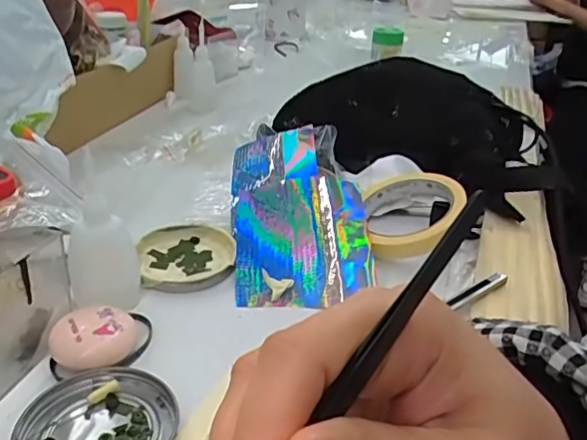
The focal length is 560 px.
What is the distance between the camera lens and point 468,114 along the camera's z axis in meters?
0.59

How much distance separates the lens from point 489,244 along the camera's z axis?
469 mm

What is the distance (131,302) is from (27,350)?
0.07m

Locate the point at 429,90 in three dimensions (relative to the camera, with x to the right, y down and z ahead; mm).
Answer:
(141, -135, 585)

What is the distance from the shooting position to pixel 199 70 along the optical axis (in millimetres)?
743

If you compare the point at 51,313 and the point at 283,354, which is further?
the point at 51,313

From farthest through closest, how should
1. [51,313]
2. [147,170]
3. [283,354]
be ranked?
1. [147,170]
2. [51,313]
3. [283,354]

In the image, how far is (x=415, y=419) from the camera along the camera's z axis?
150 mm

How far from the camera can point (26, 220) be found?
344 millimetres

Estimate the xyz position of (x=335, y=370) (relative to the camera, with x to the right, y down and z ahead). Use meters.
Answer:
(0.010, 0.035, 0.132)

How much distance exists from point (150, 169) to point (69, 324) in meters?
0.28

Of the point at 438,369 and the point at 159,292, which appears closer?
the point at 438,369

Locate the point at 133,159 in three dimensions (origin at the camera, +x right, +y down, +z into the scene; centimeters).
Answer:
(-17.1, -6.4, 60.4)

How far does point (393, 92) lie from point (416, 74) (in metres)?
0.03

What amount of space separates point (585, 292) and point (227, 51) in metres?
1.34

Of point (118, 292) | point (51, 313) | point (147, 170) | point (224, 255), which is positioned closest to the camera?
point (51, 313)

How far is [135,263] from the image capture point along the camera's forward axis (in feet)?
1.25

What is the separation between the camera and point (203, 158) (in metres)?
0.60

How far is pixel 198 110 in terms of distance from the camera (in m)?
0.75

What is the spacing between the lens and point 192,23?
0.82m

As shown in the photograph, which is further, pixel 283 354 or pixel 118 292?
pixel 118 292
